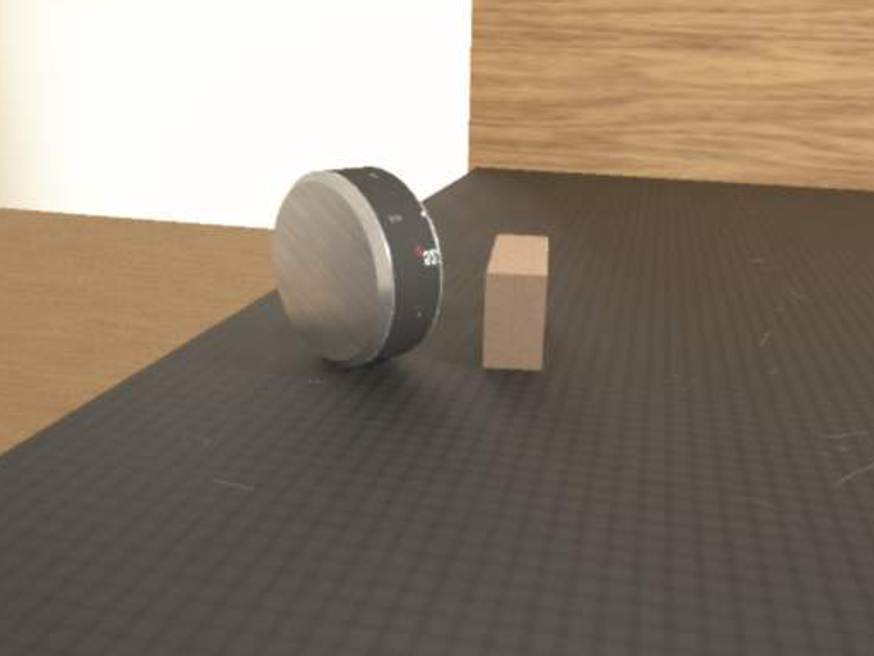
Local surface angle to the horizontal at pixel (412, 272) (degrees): 81 deg
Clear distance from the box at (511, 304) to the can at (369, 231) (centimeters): 2cm
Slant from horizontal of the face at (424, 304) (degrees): 78 deg
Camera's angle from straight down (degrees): 72 deg
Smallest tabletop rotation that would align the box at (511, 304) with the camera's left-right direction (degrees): 83 deg
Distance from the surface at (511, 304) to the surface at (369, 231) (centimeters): 7cm
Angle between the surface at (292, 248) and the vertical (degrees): 0 deg
